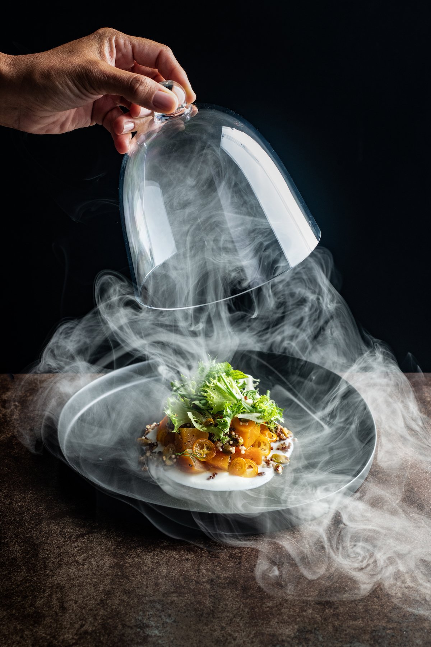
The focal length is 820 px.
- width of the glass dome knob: 2.6 centimetres.
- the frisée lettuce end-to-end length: 10.7 centimetres.
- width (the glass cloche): 15.8 centimetres.
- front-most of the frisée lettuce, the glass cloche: The glass cloche.
